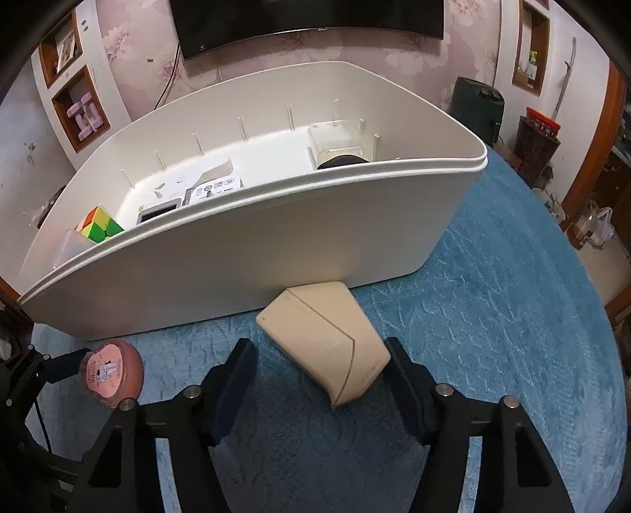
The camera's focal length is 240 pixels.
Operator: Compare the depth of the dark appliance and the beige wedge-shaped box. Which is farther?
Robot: The dark appliance sits farther back.
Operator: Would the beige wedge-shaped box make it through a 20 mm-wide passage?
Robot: no
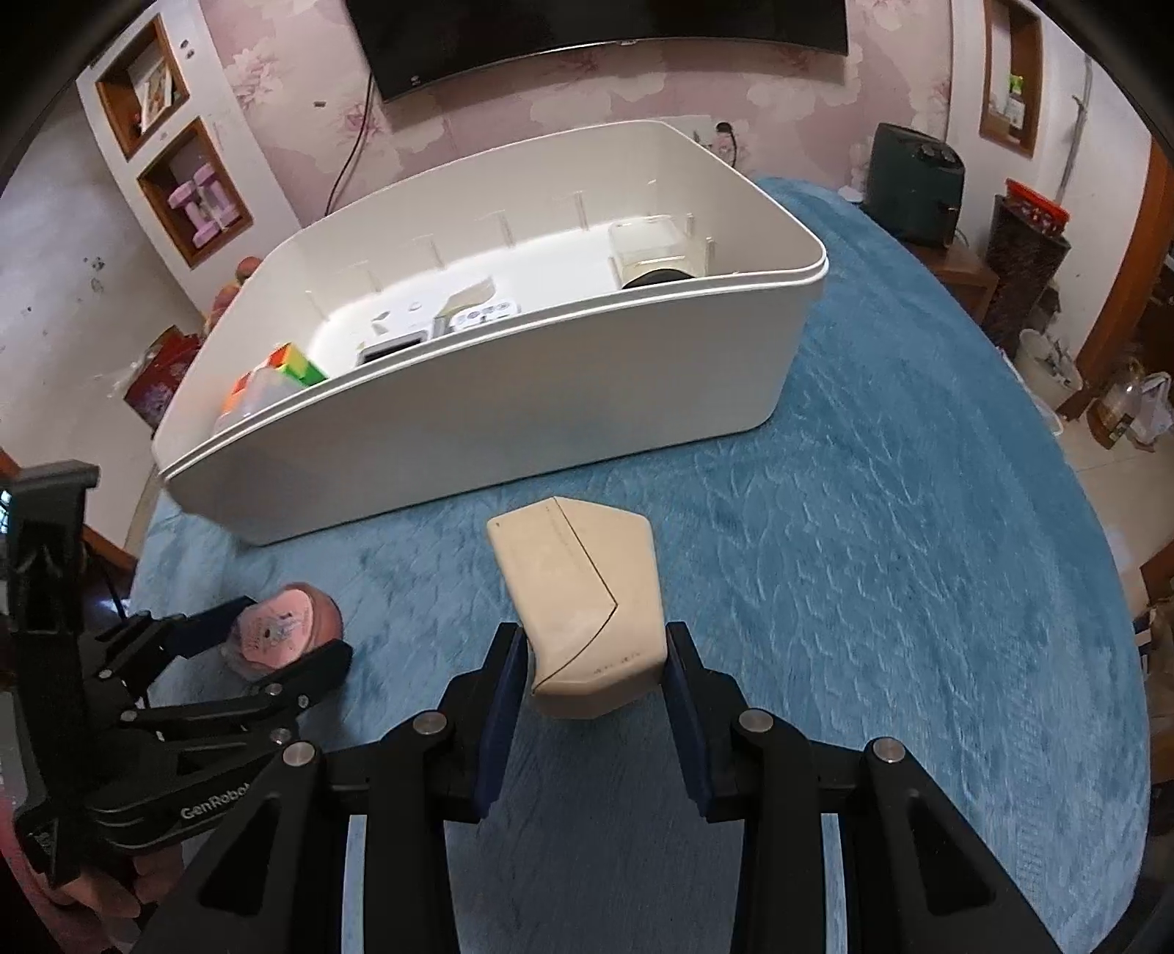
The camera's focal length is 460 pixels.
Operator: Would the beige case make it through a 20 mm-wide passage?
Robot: no
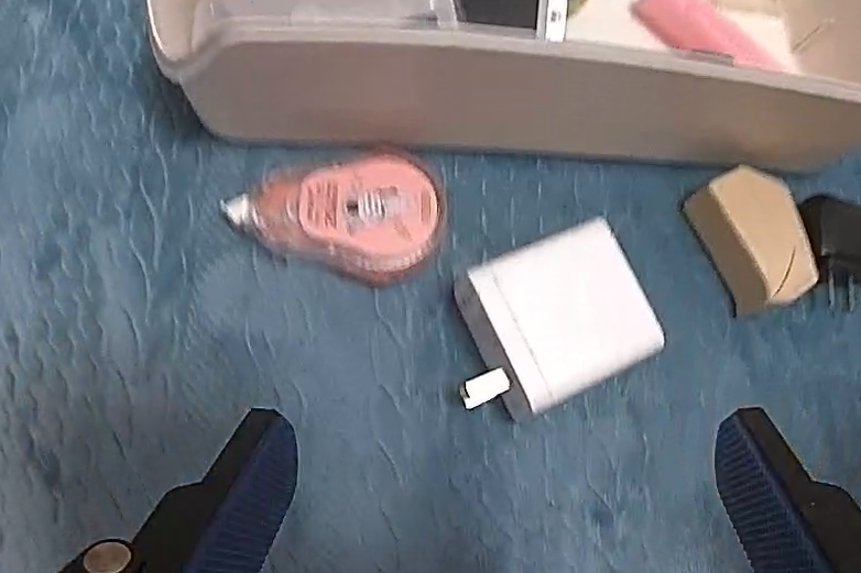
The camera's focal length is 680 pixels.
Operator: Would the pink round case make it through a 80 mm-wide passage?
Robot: yes
